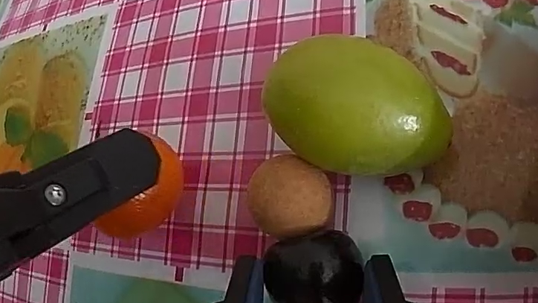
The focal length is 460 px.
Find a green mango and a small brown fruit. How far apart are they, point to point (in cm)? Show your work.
Green mango: at (359, 118), depth ≈ 11.8 cm
Small brown fruit: at (292, 193), depth ≈ 13.3 cm
Offset in the image plane ≈ 2.7 cm
Depth offset = 13.3 - 11.8 = 1.5 cm
Distance = sqrt(offset in the image plane^2 + depth offset^2) = sqrt(2.7^2 + 1.5^2) = 3.1 cm
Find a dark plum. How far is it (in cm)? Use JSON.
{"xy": [314, 291], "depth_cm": 12.0}
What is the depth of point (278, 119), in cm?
12.9
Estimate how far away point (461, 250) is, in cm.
12.9
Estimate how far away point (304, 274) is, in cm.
12.2
